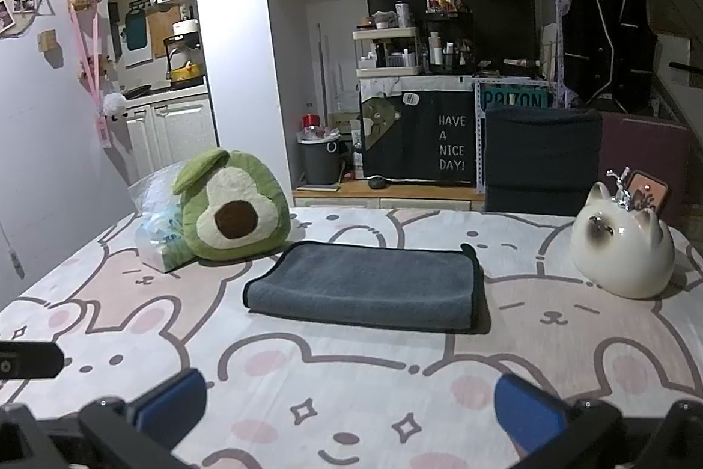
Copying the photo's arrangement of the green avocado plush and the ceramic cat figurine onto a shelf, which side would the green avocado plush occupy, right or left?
left
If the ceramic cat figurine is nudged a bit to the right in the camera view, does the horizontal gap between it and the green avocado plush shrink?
no
